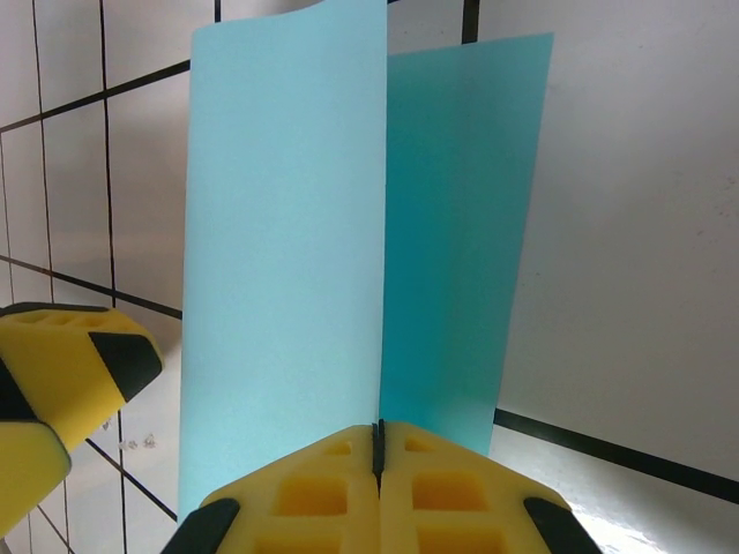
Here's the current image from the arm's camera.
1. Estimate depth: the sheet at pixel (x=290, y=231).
Close to 119 mm.
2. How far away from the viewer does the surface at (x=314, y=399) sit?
Its depth is about 121 mm.
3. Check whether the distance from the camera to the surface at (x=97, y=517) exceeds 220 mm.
Yes
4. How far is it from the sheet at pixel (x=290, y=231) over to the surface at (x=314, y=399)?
approx 45 mm
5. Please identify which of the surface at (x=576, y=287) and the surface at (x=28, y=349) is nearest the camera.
That would be the surface at (x=576, y=287).
